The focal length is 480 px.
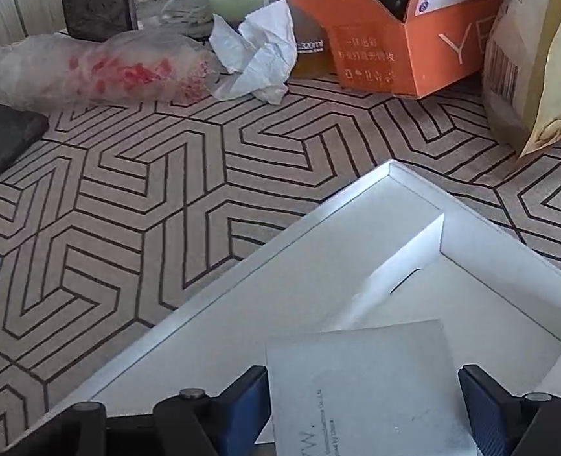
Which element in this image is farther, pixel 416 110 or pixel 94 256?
pixel 416 110

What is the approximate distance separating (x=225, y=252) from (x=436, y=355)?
0.150 metres

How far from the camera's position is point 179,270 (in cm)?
25.3

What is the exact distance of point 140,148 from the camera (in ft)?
1.098

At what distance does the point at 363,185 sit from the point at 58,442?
184 millimetres

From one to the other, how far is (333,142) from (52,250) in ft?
0.635

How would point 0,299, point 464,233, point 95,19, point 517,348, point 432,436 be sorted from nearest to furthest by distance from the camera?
point 432,436 → point 517,348 → point 464,233 → point 0,299 → point 95,19

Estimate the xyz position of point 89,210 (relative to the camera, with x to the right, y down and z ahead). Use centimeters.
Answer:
(-12.5, -1.3, 29.9)

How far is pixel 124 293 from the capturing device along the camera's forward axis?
0.821 ft

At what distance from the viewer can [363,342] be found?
0.438 feet

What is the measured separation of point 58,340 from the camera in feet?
0.769

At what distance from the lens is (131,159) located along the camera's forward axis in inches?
12.88

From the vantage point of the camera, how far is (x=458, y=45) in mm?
298

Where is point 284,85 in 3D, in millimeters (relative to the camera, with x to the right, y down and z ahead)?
(0, -105, 349)

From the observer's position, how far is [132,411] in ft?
0.567

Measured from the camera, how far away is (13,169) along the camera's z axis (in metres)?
0.346

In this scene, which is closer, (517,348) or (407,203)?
(517,348)

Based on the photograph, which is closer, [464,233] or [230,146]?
[464,233]

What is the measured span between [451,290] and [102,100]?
0.306 metres

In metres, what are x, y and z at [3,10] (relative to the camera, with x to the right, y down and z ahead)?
(-0.545, -0.417, 0.746)

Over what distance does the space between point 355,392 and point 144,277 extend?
0.536ft

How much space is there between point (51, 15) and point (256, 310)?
2.927 ft

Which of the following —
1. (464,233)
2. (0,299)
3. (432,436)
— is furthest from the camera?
(0,299)
